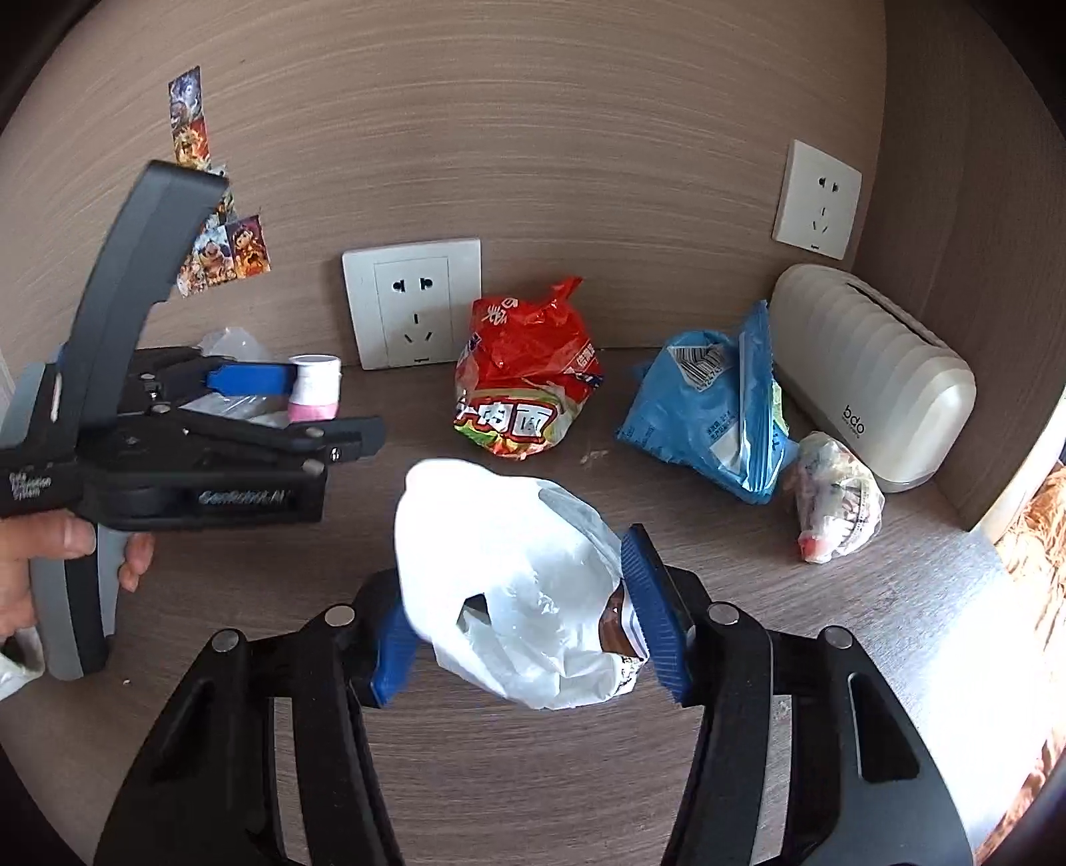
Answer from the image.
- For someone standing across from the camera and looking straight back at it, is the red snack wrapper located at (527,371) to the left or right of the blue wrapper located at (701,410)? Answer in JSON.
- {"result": "right"}
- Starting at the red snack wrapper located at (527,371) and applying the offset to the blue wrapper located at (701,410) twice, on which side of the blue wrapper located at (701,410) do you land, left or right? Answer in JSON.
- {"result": "right"}
